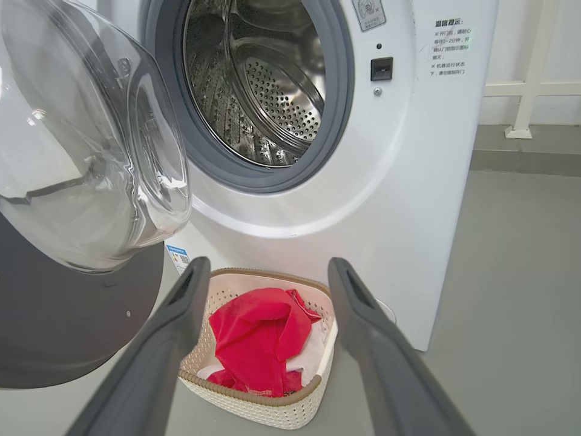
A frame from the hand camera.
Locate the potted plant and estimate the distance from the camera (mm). Not in the image
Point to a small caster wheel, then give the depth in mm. No small caster wheel in this image
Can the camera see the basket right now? Yes
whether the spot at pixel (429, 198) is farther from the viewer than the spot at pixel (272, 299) No
